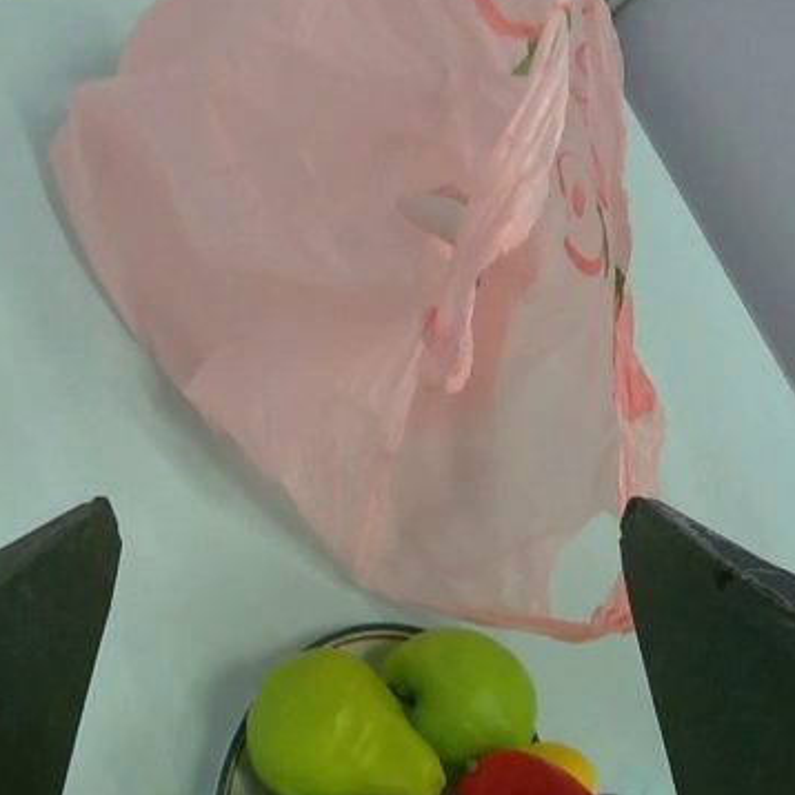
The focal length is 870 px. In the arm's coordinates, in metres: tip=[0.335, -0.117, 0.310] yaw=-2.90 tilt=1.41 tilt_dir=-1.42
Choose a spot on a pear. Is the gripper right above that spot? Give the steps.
Pear: pixel (336, 727)
Going straight down, the gripper lands at: (45, 747)
Offset right in the image ~ 0.108 m
Offset up in the image ~ 0.006 m
Image right, in the arm's axes = (cos(yaw), sin(yaw)) = (cos(-2.90), sin(-2.90)) = (-0.971, -0.239)
Image up, in the arm's axes = (-sin(yaw), cos(yaw)) = (0.239, -0.971)
Move = offset right * image right + offset up * image up = 0.108 * (-0.971, -0.239) + 0.006 * (0.239, -0.971) = (-0.103, -0.032) m
New position = tip + move = (0.335, -0.117) + (-0.103, -0.032) = (0.232, -0.149) m
Distance to move = sqrt((-0.103)**2 + (-0.032)**2) = 0.108 m
Lined up (within 0.02 m)? 0.108 >= 0.02, so no
